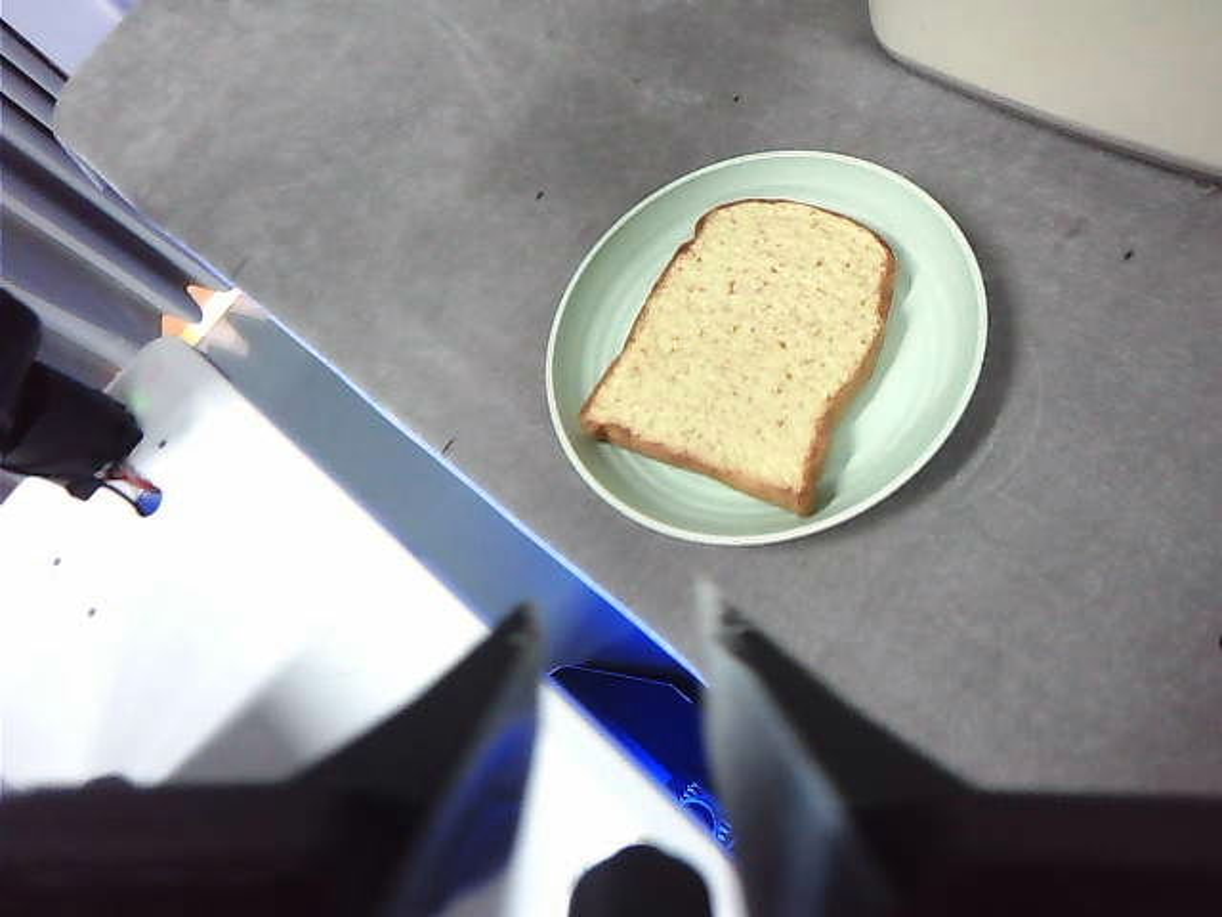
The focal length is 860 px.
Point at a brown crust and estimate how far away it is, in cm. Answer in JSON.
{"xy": [799, 501], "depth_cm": 35.4}
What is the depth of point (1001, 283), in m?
0.382
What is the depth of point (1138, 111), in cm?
34.7
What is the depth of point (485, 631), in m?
0.403
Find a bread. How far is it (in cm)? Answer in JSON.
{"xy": [753, 344], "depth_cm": 38.5}
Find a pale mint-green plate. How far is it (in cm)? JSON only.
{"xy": [913, 400], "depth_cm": 37.4}
